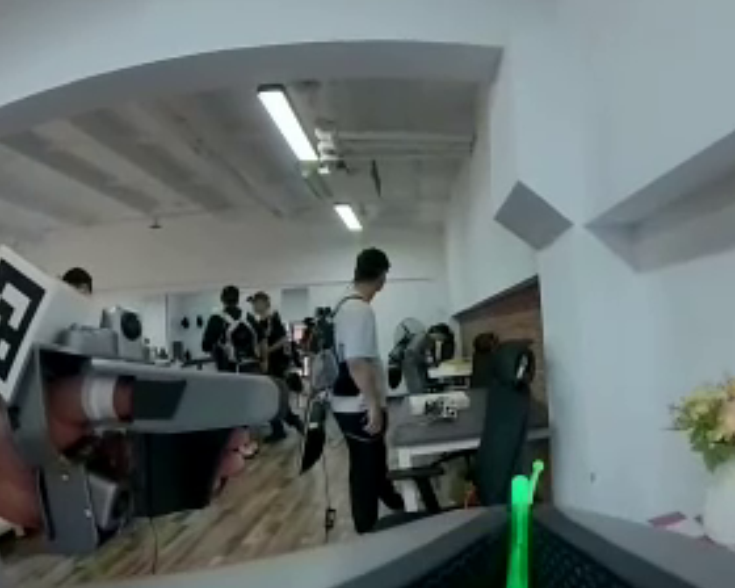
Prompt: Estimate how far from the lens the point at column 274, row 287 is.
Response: 621.1 cm

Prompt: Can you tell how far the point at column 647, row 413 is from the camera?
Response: 89.3 cm

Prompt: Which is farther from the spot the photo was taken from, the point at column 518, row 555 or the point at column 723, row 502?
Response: The point at column 723, row 502

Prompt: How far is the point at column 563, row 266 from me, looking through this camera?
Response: 112.2 cm

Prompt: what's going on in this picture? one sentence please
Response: a few people are standing around in a white-walled workshop or lab with a wood-look floor, with gripper hardware close up on the left.

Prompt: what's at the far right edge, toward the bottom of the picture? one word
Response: flowers

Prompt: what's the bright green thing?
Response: it's a thin, upright green piece with a small knobbed branch at the top.

